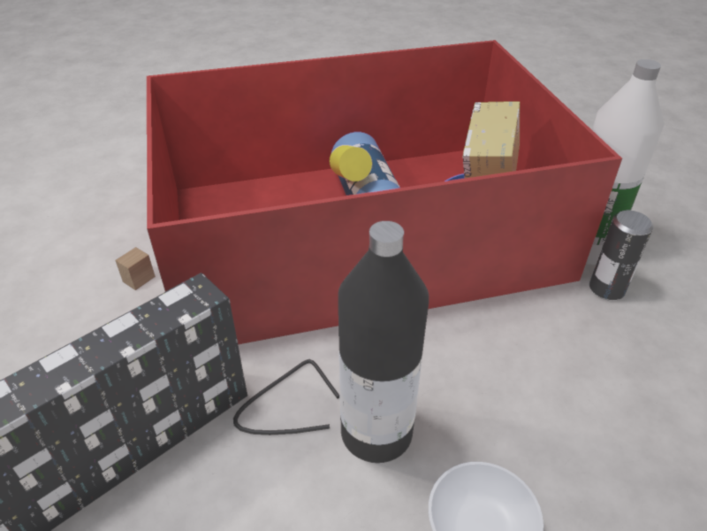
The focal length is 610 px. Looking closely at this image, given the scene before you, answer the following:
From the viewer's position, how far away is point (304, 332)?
2.811ft

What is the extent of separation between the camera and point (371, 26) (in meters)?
1.70

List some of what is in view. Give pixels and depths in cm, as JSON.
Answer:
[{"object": "can", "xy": [620, 254], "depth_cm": 84.3}, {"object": "box", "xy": [492, 139], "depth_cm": 84.1}, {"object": "cylinder", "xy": [351, 162], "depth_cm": 93.1}]

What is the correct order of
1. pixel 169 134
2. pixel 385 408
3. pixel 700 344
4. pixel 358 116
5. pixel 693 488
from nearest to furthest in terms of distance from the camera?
pixel 385 408 → pixel 693 488 → pixel 700 344 → pixel 169 134 → pixel 358 116

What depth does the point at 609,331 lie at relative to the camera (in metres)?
0.86

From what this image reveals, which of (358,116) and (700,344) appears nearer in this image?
(700,344)

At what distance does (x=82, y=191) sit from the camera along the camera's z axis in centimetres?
110.8

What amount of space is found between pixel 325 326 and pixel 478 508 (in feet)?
1.05

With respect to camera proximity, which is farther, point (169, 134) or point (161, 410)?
point (169, 134)

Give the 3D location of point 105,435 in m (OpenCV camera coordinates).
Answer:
(-0.258, 0.177, 0.632)

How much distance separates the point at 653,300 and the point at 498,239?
10.80 inches

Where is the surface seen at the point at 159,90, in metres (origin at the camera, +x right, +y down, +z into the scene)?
(-0.313, -0.282, 0.980)

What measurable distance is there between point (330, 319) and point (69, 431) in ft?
1.21

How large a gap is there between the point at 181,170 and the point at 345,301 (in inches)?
24.83

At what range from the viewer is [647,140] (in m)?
0.81

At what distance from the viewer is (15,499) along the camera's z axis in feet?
1.94

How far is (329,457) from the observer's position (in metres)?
0.71

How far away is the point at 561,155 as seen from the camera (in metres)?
0.92
